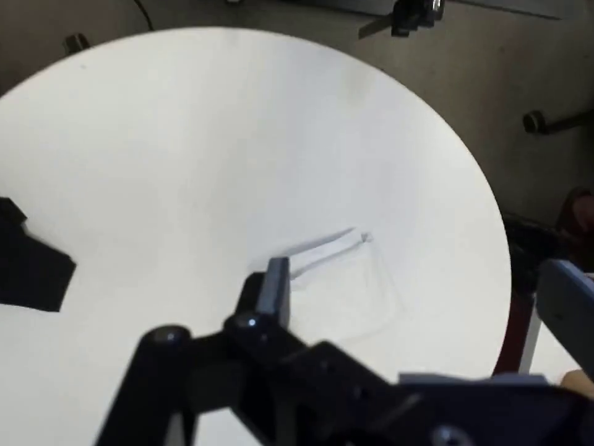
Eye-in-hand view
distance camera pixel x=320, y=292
I'd say 69.7 cm.
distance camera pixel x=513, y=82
I'd say 138.3 cm.
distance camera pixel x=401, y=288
I'd say 70.6 cm.
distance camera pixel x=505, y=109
I'd say 140.6 cm.
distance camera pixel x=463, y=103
I'd say 139.6 cm.
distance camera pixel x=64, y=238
I'd say 65.5 cm.
